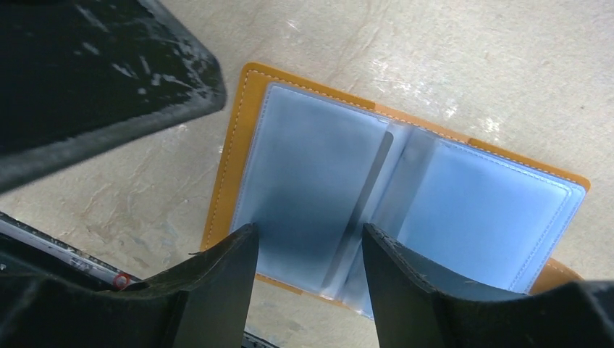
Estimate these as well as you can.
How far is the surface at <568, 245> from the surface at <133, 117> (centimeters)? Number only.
18.9

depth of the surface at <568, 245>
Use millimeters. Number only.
152

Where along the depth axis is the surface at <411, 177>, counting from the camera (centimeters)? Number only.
13.7

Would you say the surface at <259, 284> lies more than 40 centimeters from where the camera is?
no

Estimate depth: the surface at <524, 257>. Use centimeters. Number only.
13.6

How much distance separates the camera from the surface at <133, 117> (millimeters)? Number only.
57

